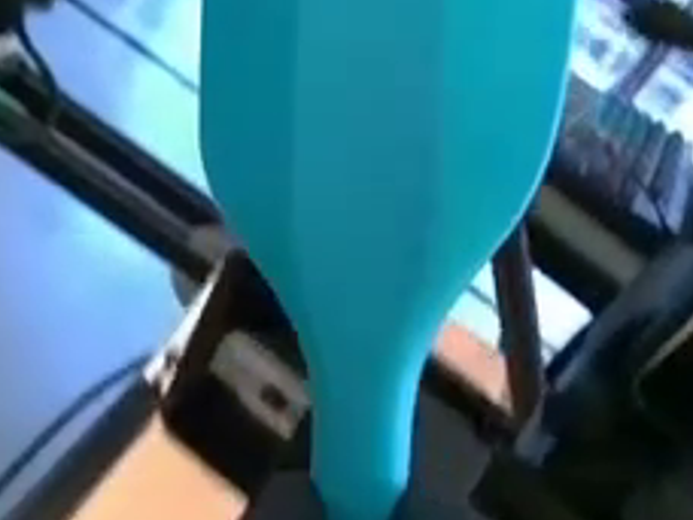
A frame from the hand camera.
Operator: which one closer to camera, the held teal spatula at (387, 10) or pixel (95, 299)? Answer in a sentence.
Robot: Checking the held teal spatula at (387, 10) against pixel (95, 299), the one with less depth is the held teal spatula at (387, 10).
Operator: How far away from the viewer does pixel (411, 138) sit? Report lengths in mm. Answer in a sentence.
Robot: The distance from the camera to pixel (411, 138) is 96 mm.
Operator: So how far away from us is pixel (515, 50) in this picture? Report lengths in mm. Answer in a sentence.
Robot: In this image, the depth of pixel (515, 50) is roughly 97 mm.
Operator: Tell me how far into the scene pixel (642, 220) sits, measured from the camera. Report lengths in mm. Answer in a sentence.
Robot: Seen from the camera, pixel (642, 220) lies at a depth of 947 mm.
